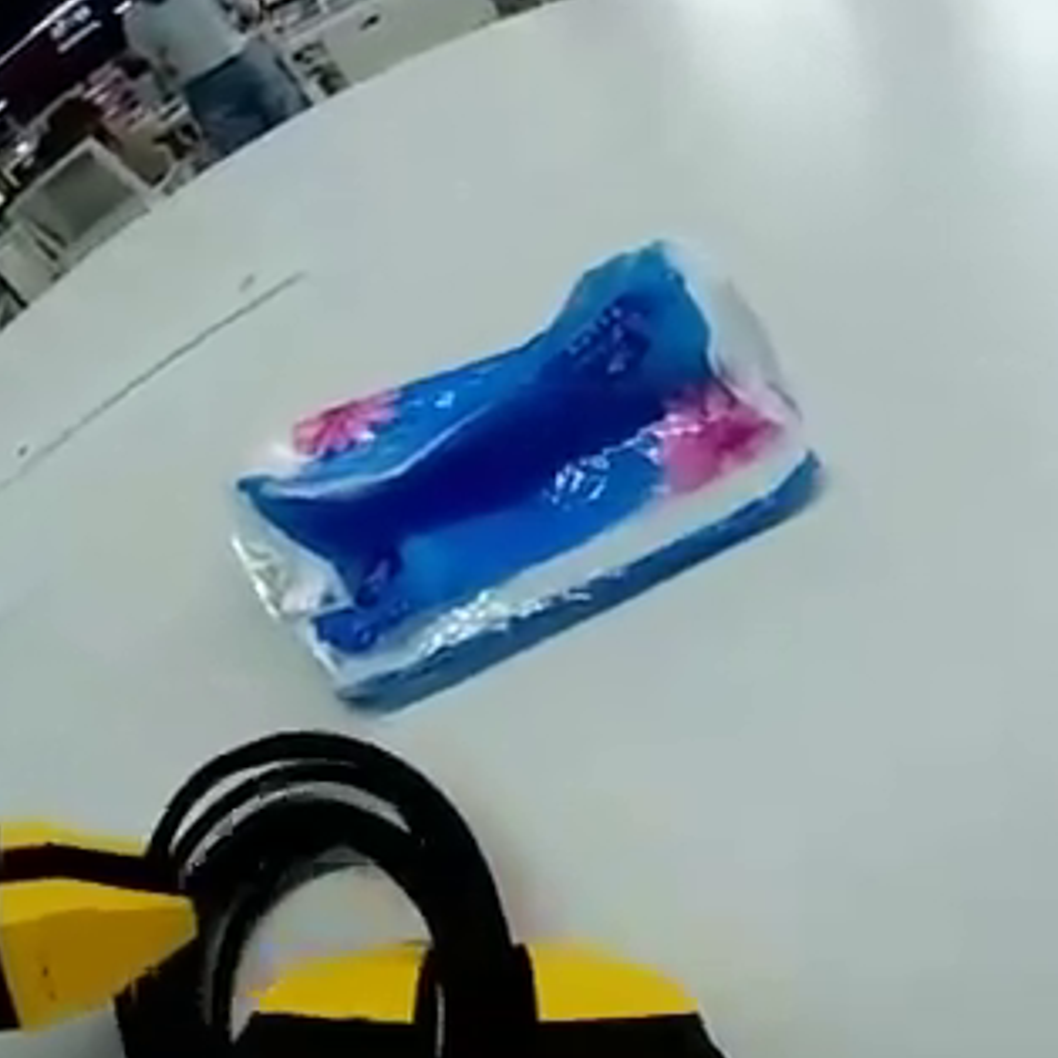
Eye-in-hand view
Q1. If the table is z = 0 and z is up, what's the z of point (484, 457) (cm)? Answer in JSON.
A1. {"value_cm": 2.0}

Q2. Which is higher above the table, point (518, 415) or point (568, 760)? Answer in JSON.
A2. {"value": "point (518, 415)"}

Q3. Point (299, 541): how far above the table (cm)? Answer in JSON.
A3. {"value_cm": 2.2}

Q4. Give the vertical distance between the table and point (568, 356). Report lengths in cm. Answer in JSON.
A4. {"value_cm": 3.1}

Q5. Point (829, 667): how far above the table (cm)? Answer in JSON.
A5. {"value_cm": 0.0}

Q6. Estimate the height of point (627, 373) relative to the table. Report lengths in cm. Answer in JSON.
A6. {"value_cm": 2.1}

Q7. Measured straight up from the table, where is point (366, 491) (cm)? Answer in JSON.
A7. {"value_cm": 2.6}

